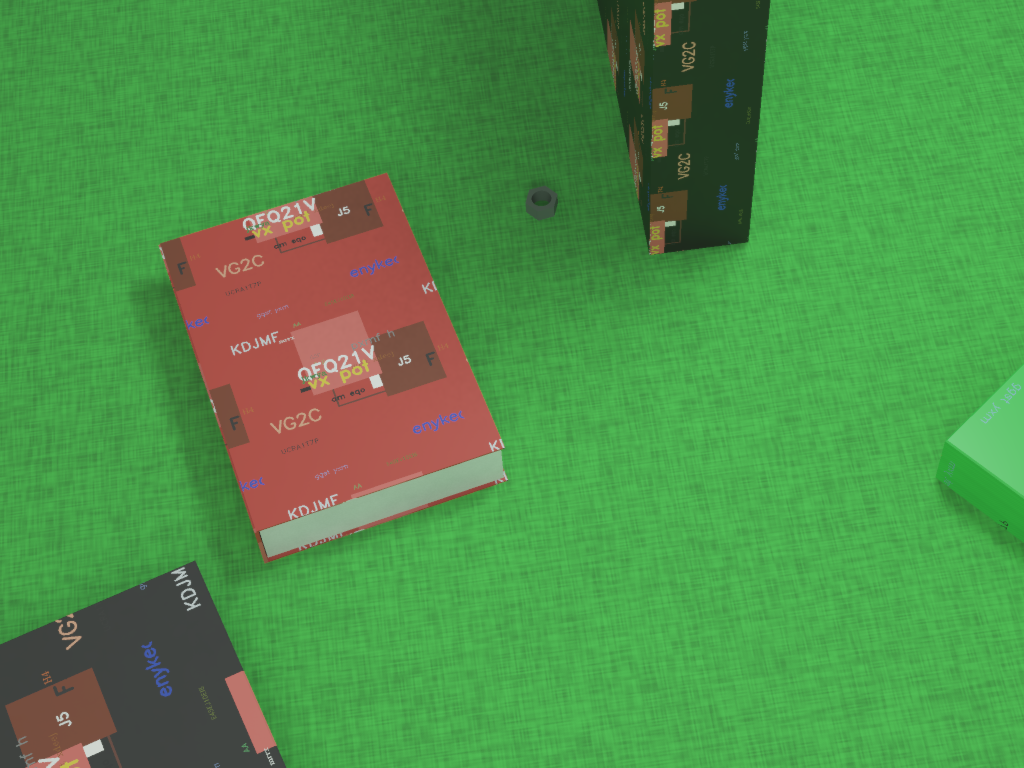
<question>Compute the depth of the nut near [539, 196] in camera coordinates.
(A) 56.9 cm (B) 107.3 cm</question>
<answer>B</answer>
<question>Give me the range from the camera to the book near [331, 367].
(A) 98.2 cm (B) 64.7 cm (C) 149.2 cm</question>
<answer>A</answer>
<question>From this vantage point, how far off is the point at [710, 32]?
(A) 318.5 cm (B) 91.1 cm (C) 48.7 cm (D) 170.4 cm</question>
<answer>B</answer>
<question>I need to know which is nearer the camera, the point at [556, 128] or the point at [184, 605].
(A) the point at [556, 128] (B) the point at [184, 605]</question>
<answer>B</answer>
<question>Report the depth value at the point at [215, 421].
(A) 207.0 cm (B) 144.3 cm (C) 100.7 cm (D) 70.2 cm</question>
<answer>C</answer>
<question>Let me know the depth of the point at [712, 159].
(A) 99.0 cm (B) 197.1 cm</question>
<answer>A</answer>
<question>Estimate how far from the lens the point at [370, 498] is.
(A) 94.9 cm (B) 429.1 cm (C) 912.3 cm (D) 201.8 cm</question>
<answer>A</answer>
